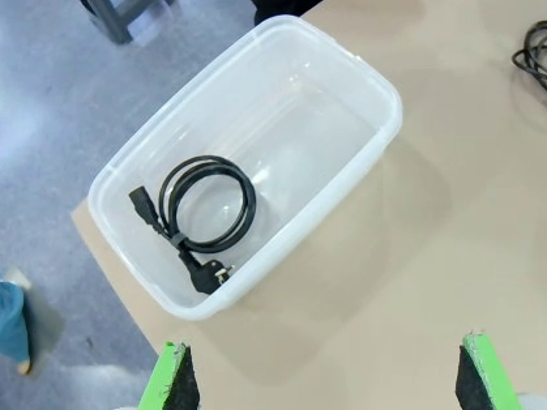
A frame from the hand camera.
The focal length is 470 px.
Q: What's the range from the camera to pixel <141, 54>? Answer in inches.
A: about 75.1 in
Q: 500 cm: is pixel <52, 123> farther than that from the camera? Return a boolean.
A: false
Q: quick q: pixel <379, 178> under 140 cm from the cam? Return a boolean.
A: true
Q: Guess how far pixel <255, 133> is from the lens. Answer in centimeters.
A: about 61.7 cm
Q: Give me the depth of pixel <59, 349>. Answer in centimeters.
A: about 157.9 cm
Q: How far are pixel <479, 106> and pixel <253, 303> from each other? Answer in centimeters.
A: about 38.5 cm
